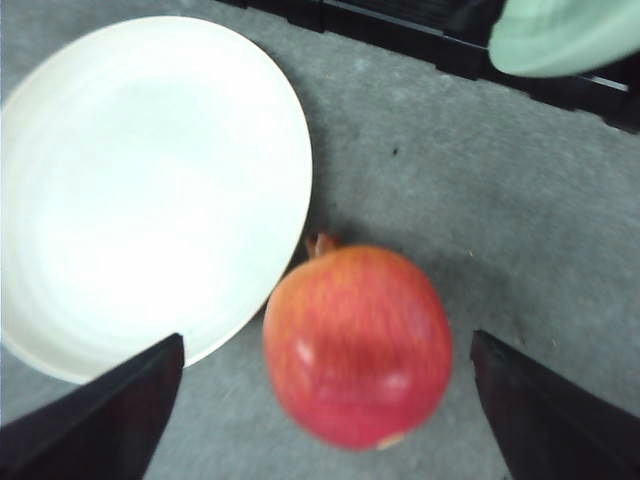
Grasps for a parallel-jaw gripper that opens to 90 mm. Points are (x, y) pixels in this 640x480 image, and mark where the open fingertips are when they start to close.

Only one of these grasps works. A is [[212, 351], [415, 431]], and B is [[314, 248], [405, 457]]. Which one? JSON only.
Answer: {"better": "B", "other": "slips"}

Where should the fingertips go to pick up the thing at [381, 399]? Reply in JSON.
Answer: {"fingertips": [[326, 243], [394, 462]]}

